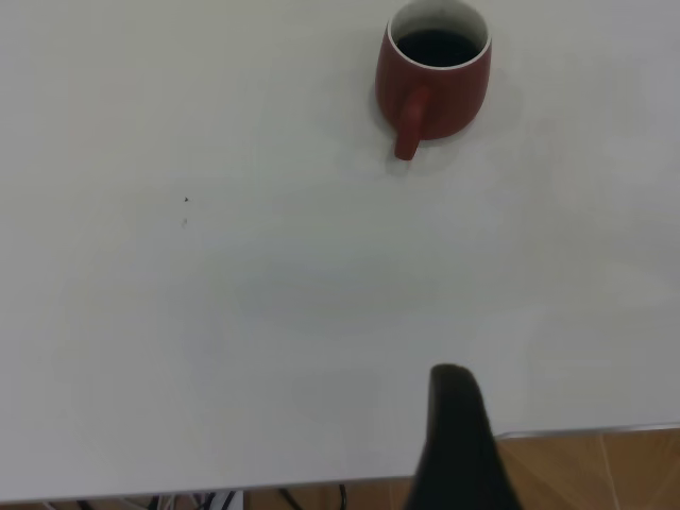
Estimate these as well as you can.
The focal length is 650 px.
Q1. At what distance from the camera does the red cup at column 434, row 74 appear (cm)?
A1. about 49.3 cm

Q2. At what distance from the camera does the point at column 655, row 421 appear (cm)?
A2. about 45.8 cm

Q3. At what distance from the camera does the wooden floor at column 595, row 473 appear (cm)?
A3. about 148.8 cm

Q4. At what distance from the camera does the point at column 213, row 286 appear (cm)?
A4. about 51.5 cm

